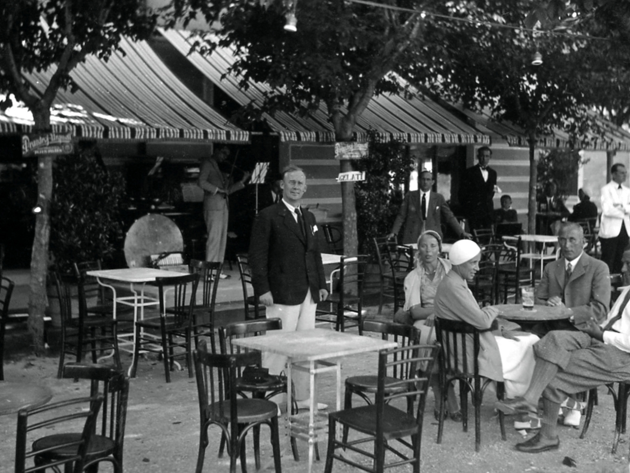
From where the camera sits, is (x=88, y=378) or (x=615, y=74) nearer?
(x=88, y=378)

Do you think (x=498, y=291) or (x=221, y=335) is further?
(x=498, y=291)

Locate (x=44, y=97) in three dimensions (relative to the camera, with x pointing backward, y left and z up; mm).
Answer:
(-9494, 2777, 1424)

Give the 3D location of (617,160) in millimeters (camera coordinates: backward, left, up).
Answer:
(-30864, -10047, 2520)

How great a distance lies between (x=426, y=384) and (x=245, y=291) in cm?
431

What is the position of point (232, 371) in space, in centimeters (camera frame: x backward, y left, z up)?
(-530, 47, -77)

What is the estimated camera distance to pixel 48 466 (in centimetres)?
448

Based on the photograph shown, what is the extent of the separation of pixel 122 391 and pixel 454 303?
2.74m

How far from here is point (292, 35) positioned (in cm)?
1217

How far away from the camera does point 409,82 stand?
612 inches

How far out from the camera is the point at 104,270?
9.56 metres

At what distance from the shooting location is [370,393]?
22.7 feet

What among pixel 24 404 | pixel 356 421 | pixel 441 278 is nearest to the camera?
pixel 24 404

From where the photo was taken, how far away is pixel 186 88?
46.2 ft

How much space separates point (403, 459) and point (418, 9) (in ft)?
23.1

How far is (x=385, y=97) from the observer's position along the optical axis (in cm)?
1682

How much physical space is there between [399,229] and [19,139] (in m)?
5.92

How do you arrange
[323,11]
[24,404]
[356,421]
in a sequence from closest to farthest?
[24,404] → [356,421] → [323,11]

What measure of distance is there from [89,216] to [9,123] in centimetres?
145

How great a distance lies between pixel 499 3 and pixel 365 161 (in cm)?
322

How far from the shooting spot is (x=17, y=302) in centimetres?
1175

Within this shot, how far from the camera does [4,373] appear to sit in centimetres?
888

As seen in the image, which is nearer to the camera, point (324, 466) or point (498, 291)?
point (324, 466)
